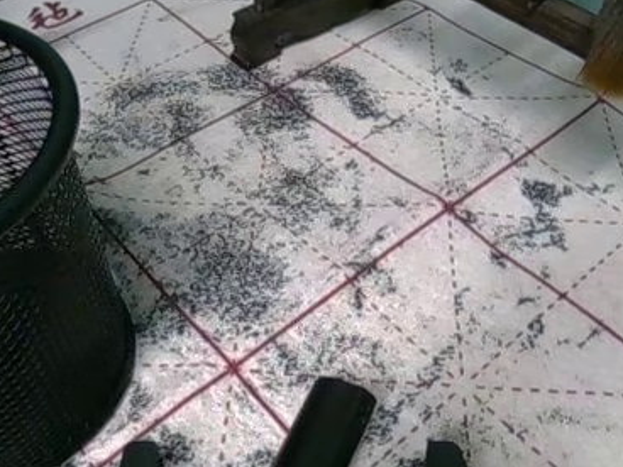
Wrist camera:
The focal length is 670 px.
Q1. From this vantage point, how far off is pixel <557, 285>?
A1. Its depth is about 23.0 cm.

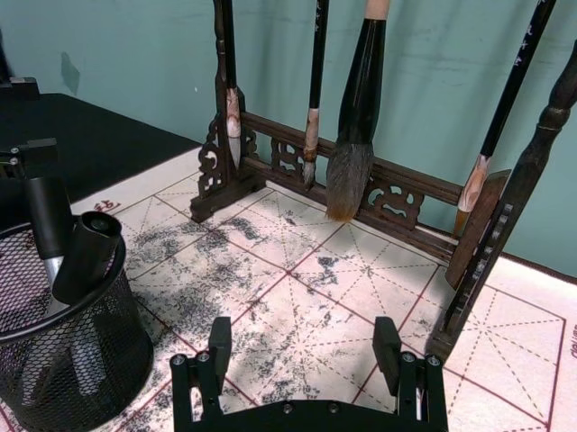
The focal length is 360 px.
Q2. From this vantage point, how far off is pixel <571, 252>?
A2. Its depth is about 31.7 cm.

